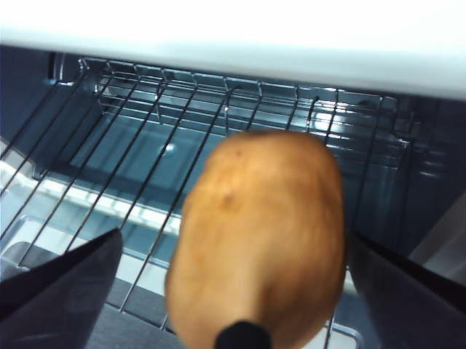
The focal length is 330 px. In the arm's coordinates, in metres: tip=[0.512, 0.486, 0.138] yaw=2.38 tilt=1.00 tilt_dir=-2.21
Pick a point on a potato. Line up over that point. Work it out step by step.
Potato: pixel (262, 233)
Going straight down, the gripper lands at: (238, 236)
Offset right in the picture: about 0.014 m
Offset up in the picture: about -0.017 m
Picture right, in the arm's axes = (cos(yaw), sin(yaw)) = (cos(2.38), sin(2.38)) = (-0.724, 0.690)
Picture up, in the arm's axes = (-sin(yaw), cos(yaw)) = (-0.690, -0.724)
Move = offset right * picture right + offset up * picture up = 0.014 * (-0.724, 0.690) + (-0.017) * (-0.690, -0.724) = (0.002, 0.022) m
New position = tip + move = (0.512, 0.486) + (0.002, 0.022) = (0.514, 0.508) m
Length of the move = sqrt(0.002^2 + 0.022^2) = 0.022 m
Lined up before the move (within 0.02 m)? 0.022 >= 0.02, so no
